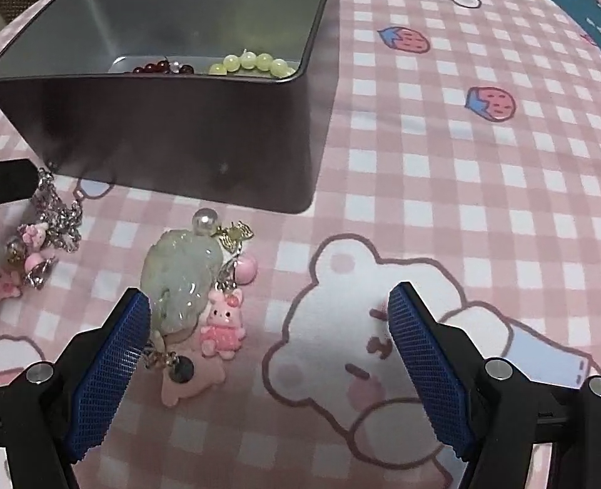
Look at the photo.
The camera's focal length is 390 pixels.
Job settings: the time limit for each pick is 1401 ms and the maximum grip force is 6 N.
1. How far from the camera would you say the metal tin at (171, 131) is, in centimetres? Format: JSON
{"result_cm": 12.4}
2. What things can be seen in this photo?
Metal box, beaded jewellery, charms, patterned cloth, gripper fingers
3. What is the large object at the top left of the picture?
An open metal box
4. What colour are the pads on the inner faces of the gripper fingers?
The gripper pads are blue.
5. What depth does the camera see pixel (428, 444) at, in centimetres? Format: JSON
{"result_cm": 11.5}
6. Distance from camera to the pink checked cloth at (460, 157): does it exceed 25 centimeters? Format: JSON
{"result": false}
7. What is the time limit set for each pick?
The time limit for each pick is 1401 ms.
